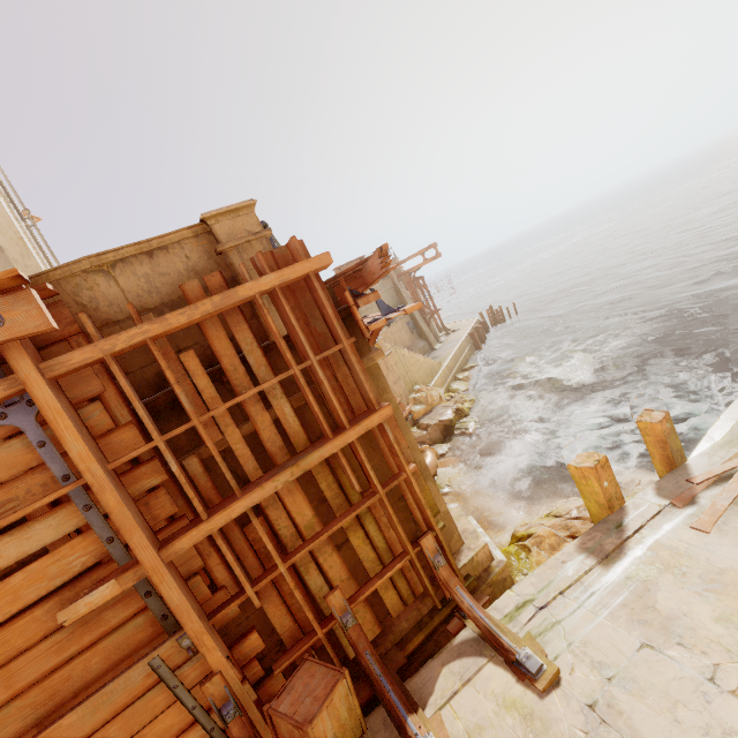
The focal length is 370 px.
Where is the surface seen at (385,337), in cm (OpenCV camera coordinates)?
(99, -189, 2194)

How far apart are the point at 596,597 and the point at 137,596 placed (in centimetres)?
486

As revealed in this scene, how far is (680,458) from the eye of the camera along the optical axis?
637cm

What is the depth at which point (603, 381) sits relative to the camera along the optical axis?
1489 centimetres

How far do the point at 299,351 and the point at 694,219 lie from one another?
54610 millimetres

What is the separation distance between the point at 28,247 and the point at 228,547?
50.7 ft

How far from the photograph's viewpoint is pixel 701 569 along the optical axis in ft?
14.0

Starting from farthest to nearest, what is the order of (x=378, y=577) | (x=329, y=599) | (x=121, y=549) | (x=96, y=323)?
(x=378, y=577), (x=329, y=599), (x=96, y=323), (x=121, y=549)

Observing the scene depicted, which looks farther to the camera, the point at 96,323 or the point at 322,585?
the point at 322,585

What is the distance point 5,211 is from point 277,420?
51.6 ft

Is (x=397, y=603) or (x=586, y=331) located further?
(x=586, y=331)

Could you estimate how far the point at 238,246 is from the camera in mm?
4051

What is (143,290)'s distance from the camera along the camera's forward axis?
374cm

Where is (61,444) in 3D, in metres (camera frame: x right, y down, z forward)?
(-2.67, 0.66, 3.21)

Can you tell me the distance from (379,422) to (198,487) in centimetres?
199

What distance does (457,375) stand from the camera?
2138 cm

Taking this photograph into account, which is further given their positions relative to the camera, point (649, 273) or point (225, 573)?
point (649, 273)

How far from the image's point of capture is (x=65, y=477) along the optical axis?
316 centimetres

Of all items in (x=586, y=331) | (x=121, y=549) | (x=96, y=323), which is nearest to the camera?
(x=121, y=549)

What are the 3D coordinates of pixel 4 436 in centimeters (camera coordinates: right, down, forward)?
(-302, 56, 305)

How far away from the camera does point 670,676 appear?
10.8 ft

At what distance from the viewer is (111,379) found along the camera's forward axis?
342 cm

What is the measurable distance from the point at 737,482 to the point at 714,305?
1756 cm
